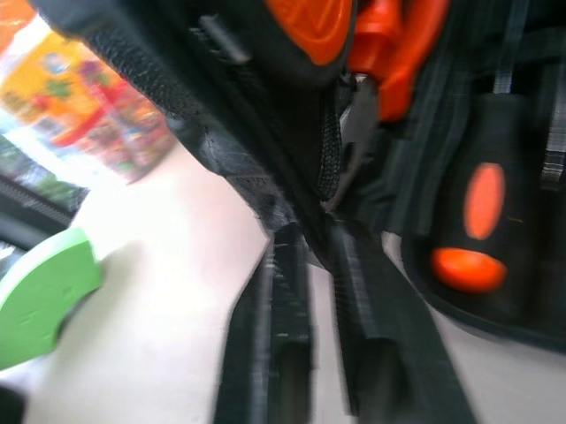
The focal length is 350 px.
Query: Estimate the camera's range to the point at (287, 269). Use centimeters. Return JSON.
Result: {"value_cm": 7.1}
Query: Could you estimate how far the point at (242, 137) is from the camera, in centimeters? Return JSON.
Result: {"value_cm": 7.1}
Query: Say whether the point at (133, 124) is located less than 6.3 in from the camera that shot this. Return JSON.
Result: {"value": false}
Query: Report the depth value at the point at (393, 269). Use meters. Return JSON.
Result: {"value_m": 0.069}
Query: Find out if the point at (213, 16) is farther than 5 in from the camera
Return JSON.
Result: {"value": false}
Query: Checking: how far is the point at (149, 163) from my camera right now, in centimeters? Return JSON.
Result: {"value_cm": 36.9}
